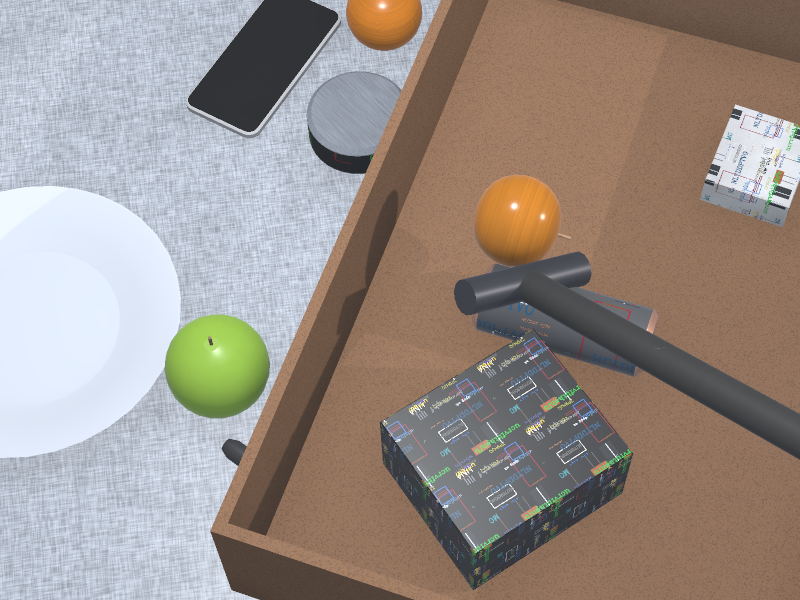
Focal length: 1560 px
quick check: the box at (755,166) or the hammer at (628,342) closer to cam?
The hammer
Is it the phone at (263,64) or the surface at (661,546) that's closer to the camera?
The surface at (661,546)
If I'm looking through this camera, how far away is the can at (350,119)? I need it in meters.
About 1.28 m
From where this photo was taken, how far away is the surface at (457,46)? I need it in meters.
About 1.30 m
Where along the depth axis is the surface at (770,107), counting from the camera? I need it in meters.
About 1.31 m
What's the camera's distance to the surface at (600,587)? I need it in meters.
About 1.12 m
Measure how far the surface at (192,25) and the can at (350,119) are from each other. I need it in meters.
About 0.20 m
